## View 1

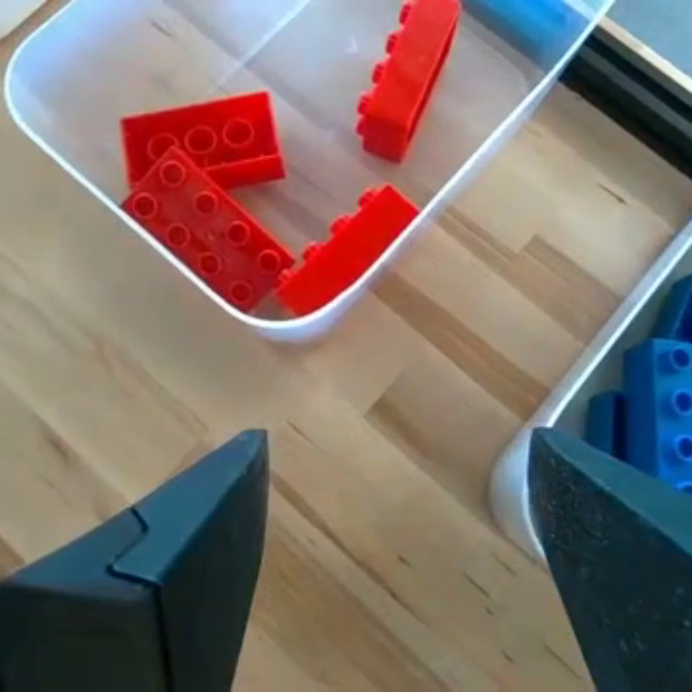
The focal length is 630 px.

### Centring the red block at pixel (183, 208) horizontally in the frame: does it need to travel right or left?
Right.

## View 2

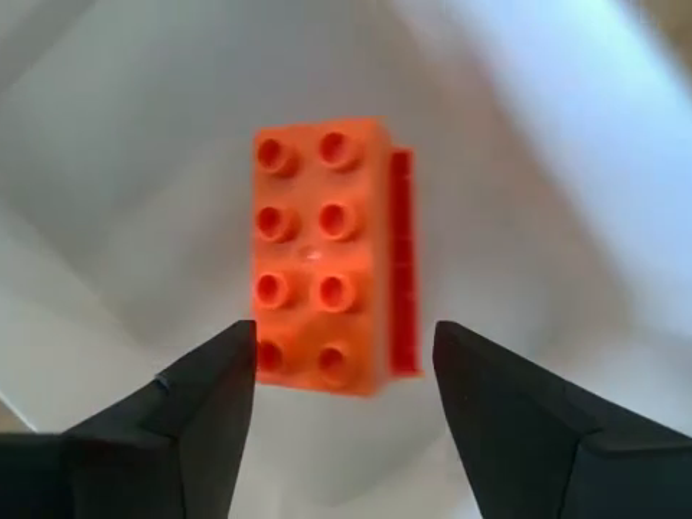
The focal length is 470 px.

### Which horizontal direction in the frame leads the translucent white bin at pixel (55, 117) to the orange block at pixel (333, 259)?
Right.

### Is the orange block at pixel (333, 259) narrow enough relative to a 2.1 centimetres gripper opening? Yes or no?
No.

